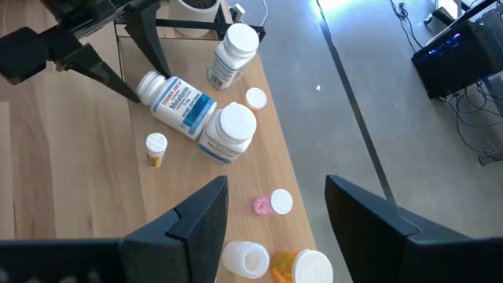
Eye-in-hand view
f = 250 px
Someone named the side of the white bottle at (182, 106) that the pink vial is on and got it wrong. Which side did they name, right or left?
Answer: left
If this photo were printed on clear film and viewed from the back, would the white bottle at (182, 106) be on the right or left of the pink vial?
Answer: right
